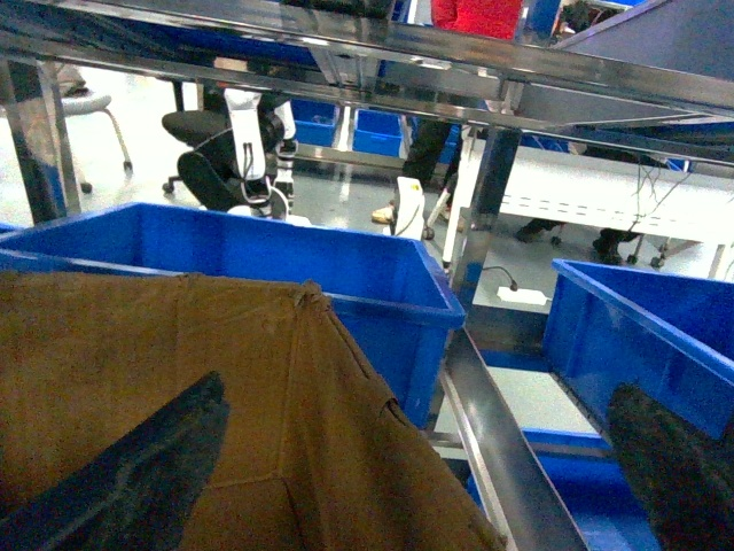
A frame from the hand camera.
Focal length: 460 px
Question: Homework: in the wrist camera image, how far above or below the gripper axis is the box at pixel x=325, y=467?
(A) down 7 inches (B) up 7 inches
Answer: (A) down 7 inches

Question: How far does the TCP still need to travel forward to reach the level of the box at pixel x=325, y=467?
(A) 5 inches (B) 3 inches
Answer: (A) 5 inches

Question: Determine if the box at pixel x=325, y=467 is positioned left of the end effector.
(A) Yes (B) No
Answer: (A) Yes

